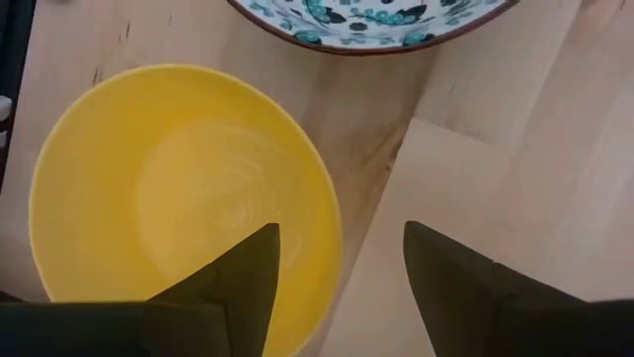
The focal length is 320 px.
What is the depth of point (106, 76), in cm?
15.7
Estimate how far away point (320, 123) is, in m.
0.146
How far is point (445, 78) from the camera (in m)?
0.137
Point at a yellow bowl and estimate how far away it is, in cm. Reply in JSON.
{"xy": [182, 198], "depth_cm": 15.4}
